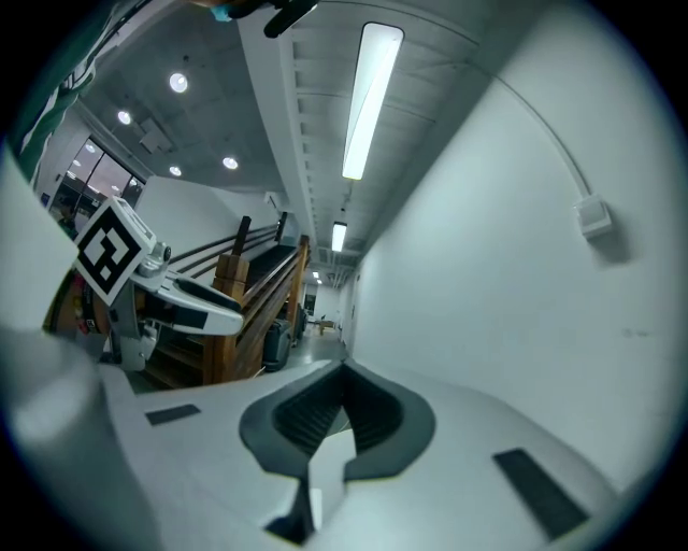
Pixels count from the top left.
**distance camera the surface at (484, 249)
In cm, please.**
54.5 cm

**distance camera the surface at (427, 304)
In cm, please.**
92.9 cm

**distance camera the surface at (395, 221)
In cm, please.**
174.5 cm

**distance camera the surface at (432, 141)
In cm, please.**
96.7 cm

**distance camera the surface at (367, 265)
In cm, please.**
296.4 cm

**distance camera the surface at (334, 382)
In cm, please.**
9.6 cm

